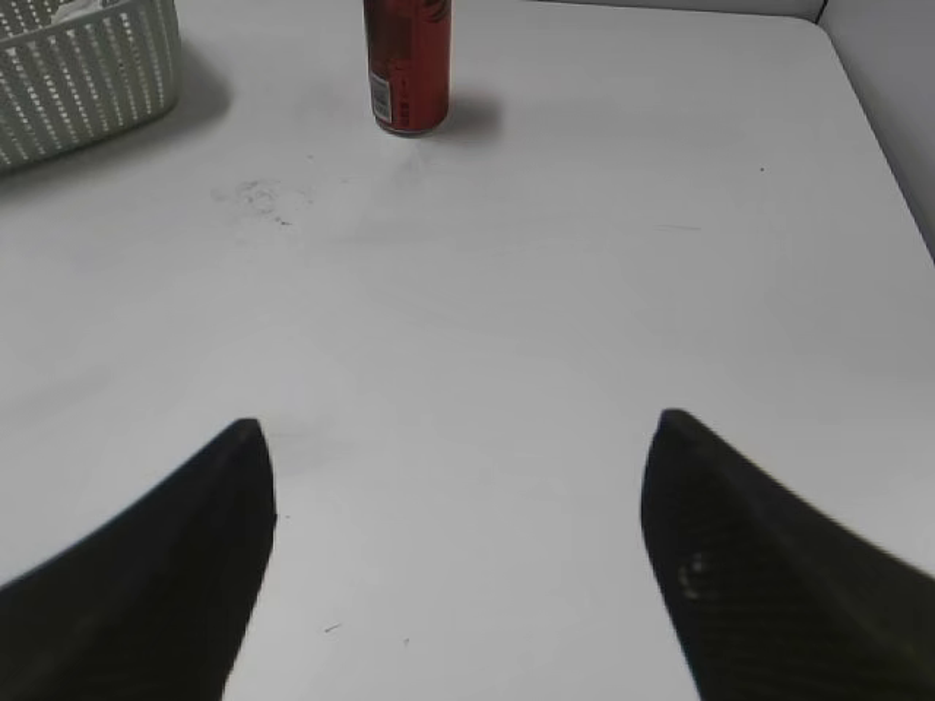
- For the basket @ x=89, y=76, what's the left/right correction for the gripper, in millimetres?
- 224 mm to the left
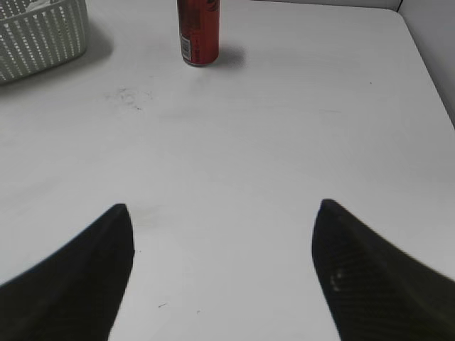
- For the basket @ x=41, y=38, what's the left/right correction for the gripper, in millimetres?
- 226 mm to the left
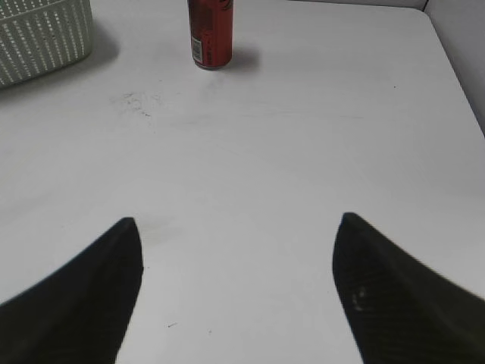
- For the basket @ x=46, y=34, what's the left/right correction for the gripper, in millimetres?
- 222 mm to the left
